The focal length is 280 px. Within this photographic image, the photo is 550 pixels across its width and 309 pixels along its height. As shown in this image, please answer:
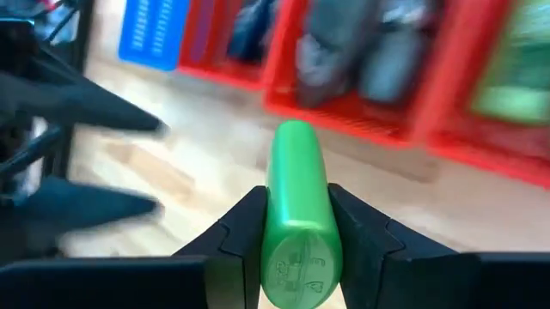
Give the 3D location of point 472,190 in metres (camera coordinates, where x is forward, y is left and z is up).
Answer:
(0.196, -0.140, -0.025)

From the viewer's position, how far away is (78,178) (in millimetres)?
510

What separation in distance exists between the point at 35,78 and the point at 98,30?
437 millimetres

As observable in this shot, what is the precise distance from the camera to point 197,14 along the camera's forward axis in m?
0.275

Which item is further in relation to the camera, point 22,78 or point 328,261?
point 22,78

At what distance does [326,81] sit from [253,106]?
10.8 cm

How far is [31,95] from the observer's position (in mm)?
113

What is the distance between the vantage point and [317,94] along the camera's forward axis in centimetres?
22.0

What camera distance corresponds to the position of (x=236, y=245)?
0.205 feet

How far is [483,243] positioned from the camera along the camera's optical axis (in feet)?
0.630

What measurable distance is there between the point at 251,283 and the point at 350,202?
0.127 feet

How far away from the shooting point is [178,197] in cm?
36.1

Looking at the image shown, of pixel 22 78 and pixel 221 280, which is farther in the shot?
pixel 22 78

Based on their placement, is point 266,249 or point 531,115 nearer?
point 266,249

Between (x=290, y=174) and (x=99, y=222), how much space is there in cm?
11.4

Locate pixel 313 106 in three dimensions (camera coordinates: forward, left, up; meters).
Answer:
(0.230, -0.033, 0.040)

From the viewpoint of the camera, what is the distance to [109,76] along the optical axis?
1.476ft

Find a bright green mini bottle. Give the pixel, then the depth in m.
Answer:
(293, 185), 0.089 m
